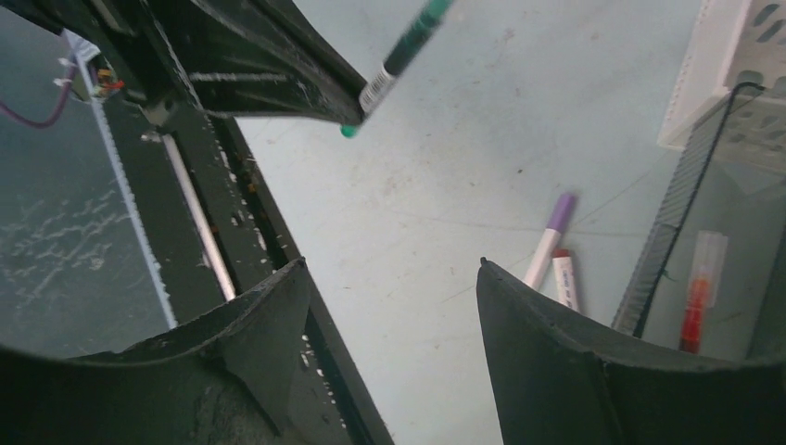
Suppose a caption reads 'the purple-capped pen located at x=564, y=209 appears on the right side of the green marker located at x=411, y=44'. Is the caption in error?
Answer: No.
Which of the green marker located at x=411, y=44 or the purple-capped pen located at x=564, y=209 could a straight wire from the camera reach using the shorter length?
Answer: The green marker.
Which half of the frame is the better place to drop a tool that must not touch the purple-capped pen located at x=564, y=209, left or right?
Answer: Left.
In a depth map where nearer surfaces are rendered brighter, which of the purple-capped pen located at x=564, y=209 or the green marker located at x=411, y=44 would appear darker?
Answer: The purple-capped pen.
